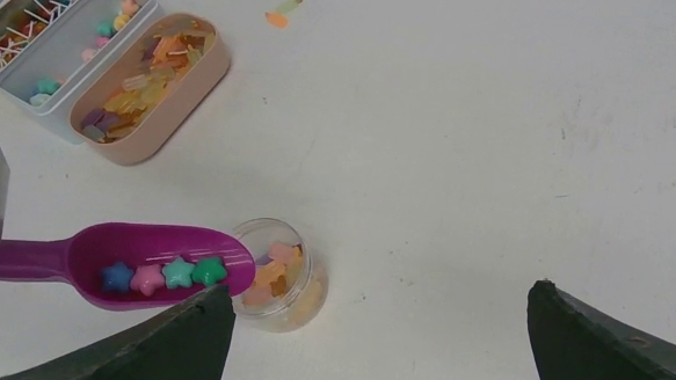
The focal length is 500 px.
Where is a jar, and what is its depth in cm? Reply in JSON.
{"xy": [277, 313], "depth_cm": 39.2}
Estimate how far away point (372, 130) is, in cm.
51.4
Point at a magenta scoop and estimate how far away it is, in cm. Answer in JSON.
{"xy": [68, 261], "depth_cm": 30.5}
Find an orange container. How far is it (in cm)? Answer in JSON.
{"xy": [188, 89], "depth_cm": 54.5}
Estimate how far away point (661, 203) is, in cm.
42.7
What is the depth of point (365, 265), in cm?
44.7
